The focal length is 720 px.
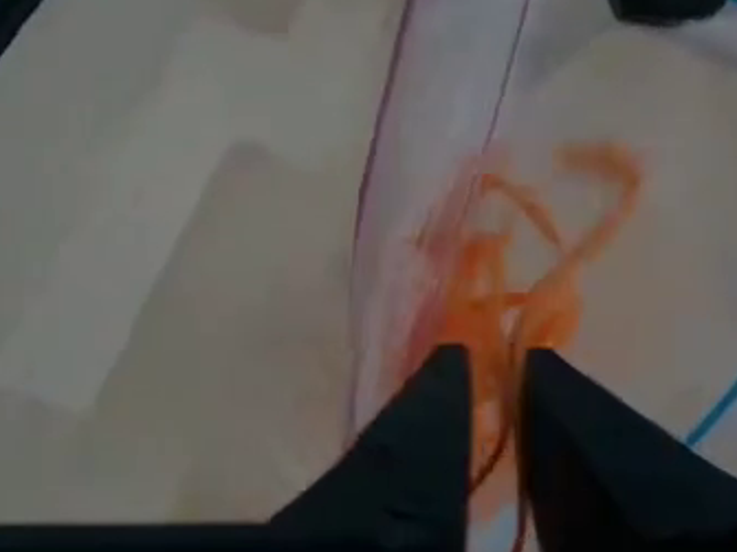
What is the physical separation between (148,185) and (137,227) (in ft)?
0.068

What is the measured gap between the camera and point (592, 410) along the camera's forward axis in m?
0.079

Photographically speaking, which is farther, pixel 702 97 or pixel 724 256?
pixel 702 97

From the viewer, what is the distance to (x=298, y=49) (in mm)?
355

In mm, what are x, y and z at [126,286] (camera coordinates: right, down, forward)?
(-97, 4, 296)

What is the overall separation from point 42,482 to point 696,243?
287mm

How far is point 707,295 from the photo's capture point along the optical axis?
308 mm

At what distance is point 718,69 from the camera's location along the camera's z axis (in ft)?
1.199

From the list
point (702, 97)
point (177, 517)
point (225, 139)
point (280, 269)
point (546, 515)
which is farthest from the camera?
point (702, 97)

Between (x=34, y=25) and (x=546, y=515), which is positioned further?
(x=34, y=25)

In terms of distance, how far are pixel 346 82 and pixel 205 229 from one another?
0.103m

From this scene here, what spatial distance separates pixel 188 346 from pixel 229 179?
0.259ft

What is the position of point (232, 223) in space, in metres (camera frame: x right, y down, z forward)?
(-0.058, -0.023, 0.311)

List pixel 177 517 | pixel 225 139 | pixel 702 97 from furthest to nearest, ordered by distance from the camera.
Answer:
1. pixel 702 97
2. pixel 225 139
3. pixel 177 517

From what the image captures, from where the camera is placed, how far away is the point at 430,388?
0.088 meters

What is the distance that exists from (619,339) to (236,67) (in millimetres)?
220

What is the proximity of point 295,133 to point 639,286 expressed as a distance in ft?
0.561

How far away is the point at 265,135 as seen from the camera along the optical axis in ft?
1.088

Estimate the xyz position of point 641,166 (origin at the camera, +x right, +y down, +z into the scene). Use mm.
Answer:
(133, -54, 336)

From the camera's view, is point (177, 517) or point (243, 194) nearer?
point (177, 517)

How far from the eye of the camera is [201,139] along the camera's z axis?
1.078 feet

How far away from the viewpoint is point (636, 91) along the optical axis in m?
0.355

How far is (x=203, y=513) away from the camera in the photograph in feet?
0.855
